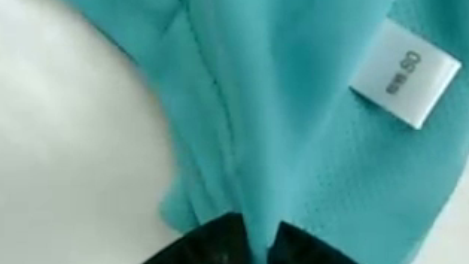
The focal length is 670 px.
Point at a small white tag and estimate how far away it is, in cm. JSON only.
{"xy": [404, 75], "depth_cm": 14.3}
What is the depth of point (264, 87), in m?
0.14
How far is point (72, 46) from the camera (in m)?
0.14
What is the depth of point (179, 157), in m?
0.15
